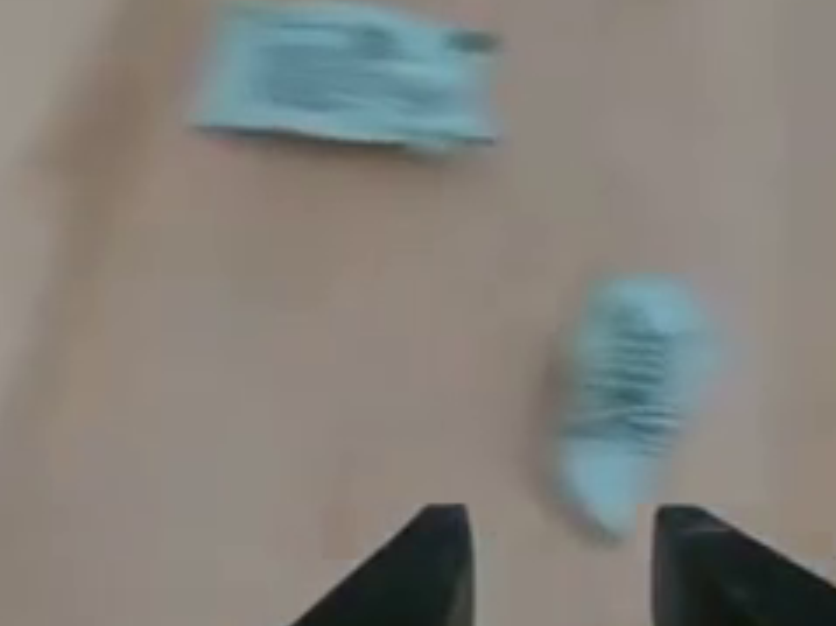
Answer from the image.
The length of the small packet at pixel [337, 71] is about 56 mm.
